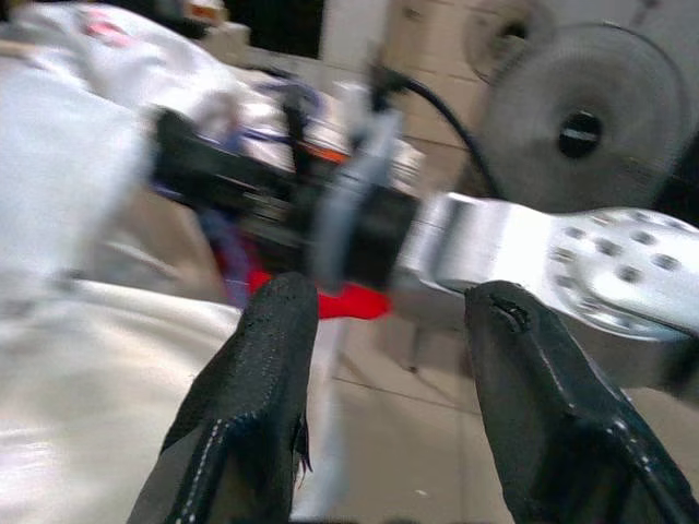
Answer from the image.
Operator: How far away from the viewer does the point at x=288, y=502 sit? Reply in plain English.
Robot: 2.9in from the camera.
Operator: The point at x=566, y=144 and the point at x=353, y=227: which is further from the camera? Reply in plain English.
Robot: The point at x=566, y=144 is the farther one.
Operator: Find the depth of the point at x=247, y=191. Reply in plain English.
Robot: Looks like 7.8in.
